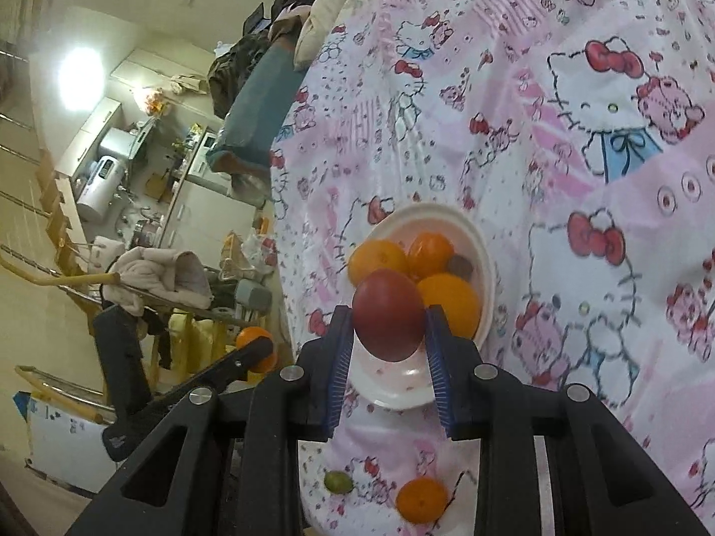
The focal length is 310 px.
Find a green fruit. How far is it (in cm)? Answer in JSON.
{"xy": [338, 481], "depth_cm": 25.2}
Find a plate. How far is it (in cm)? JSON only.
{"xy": [396, 386], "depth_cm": 26.3}
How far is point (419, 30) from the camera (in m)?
0.445
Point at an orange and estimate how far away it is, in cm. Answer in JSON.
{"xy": [446, 291], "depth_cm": 22.0}
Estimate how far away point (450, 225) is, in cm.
27.5
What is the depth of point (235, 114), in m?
0.549
